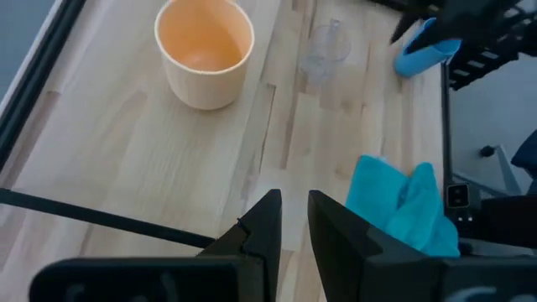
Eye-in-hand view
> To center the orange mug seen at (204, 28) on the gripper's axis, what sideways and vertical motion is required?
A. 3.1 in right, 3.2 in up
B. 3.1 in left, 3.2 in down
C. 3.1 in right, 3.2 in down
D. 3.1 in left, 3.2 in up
D
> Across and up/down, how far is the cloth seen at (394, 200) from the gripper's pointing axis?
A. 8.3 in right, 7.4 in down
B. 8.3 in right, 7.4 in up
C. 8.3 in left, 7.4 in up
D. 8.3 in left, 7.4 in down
A
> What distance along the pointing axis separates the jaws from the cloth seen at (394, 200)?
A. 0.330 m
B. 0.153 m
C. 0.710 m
A
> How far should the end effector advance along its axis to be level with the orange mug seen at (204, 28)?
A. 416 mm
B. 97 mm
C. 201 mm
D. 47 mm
C
